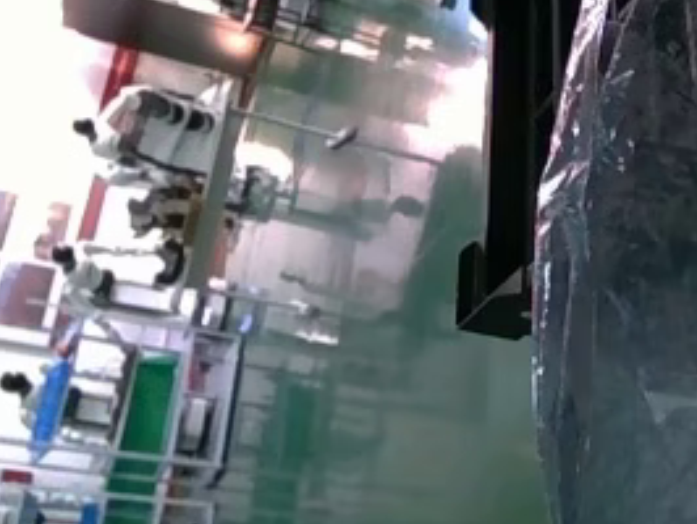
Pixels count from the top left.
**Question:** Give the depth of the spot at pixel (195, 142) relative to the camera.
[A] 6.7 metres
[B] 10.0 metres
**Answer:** A

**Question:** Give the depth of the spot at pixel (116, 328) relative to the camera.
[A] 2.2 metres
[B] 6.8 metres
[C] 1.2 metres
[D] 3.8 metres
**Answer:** B

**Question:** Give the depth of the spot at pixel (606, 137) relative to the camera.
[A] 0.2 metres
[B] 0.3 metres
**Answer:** A

